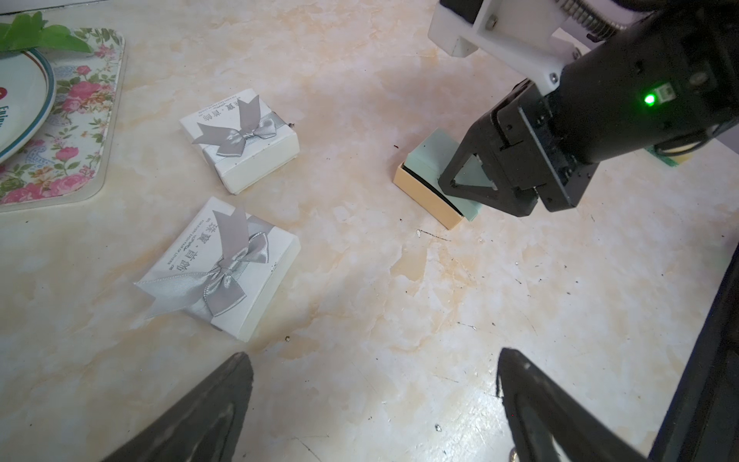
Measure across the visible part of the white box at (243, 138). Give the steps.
True size ≈ 7.6 cm
Endpoints: (220, 101), (266, 174)
Size in pixels = √((266 − 220)² + (174 − 101)²) = 86 px
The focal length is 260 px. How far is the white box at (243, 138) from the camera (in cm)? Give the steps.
Depth = focal length × true size ÷ size in pixels = 260 × 7.6 ÷ 86 = 23.0 cm
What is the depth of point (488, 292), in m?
0.24
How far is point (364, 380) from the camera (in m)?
0.19
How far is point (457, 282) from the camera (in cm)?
23.9
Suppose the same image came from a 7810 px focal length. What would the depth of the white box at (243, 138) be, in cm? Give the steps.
Depth = focal length × true size ÷ size in pixels = 7810 × 7.6 ÷ 86 = 690.2 cm
